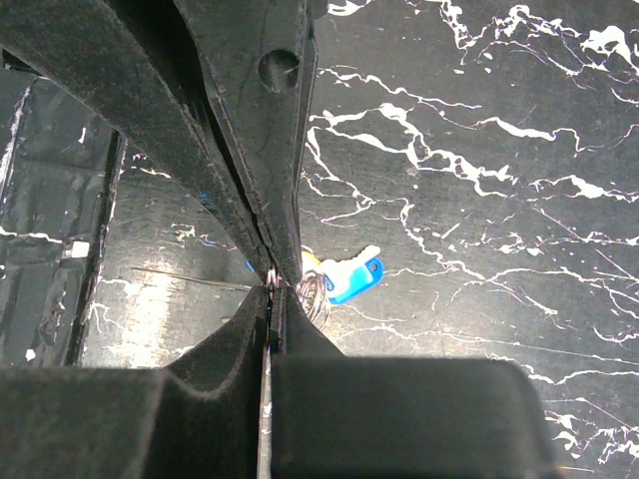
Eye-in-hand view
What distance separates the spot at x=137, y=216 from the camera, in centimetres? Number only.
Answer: 28.7
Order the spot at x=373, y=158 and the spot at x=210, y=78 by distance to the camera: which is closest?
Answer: spot at x=210, y=78
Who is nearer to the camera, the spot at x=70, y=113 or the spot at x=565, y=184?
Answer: spot at x=70, y=113
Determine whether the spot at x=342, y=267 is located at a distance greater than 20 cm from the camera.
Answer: Yes
